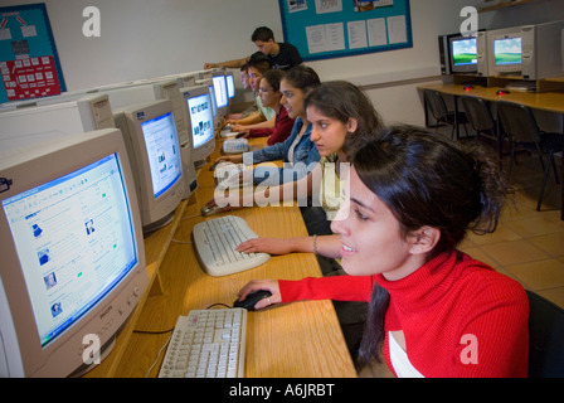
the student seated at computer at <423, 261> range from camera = 53.9 in
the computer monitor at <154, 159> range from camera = 75.9 in
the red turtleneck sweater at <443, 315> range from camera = 51.3 in
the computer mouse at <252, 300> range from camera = 63.6 in
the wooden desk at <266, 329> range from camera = 60.2 in
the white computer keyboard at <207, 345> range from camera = 57.0 in
